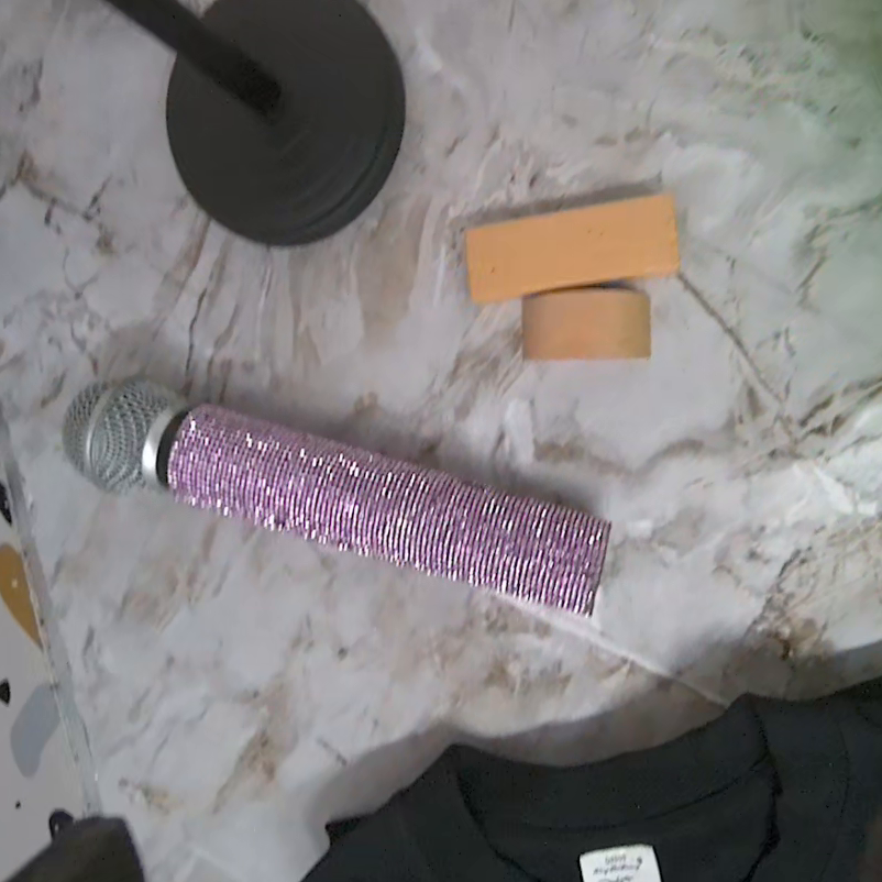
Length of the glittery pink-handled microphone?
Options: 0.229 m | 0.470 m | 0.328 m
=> 0.229 m
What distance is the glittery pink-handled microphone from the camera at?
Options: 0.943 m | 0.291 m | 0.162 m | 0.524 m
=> 0.291 m
